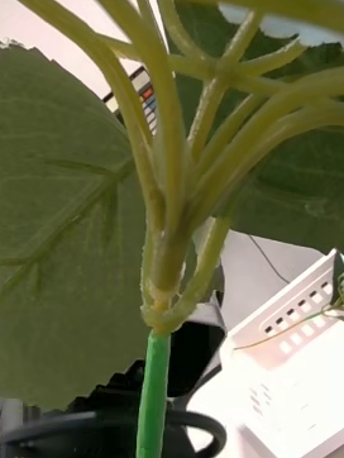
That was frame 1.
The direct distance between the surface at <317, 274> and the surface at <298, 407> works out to 9 in.
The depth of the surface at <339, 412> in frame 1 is 28 in.
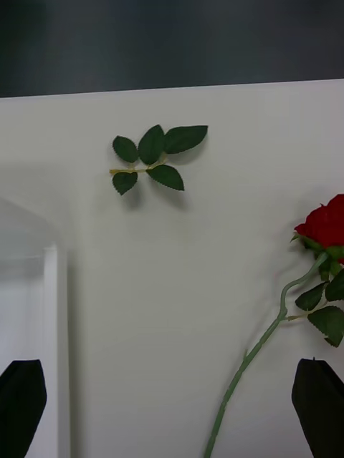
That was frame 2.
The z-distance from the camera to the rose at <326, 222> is 11 in.
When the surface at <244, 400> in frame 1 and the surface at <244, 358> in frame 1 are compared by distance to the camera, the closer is the surface at <244, 400> in frame 1.
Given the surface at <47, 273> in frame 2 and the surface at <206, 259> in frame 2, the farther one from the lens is the surface at <206, 259> in frame 2.
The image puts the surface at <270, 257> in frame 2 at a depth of 13 in.
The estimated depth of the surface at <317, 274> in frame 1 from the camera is 35 in.
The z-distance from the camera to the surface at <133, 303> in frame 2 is 12 in.
